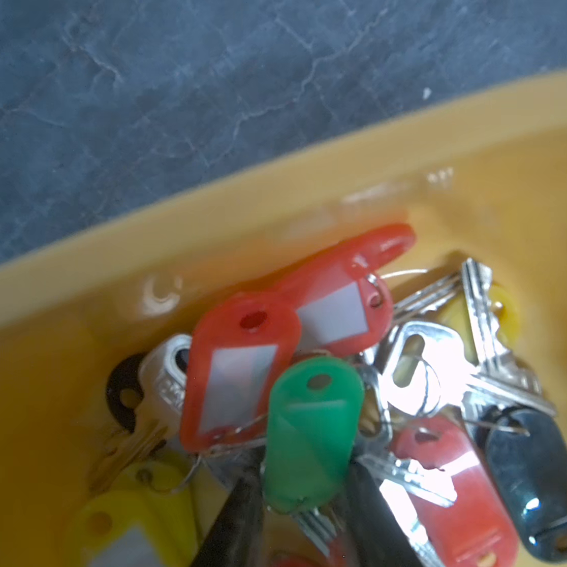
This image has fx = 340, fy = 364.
Shifting my gaze from the red-tagged key @ column 246, row 335 to the red tag @ column 344, row 305 in this shot, do my eyes move left or right?

Right

Suppose a robot labels objects in order along a horizontal pass, and the red-tagged key @ column 246, row 335 gets an earlier label than the red tag @ column 344, row 305. Did it start at the right or left?

Left

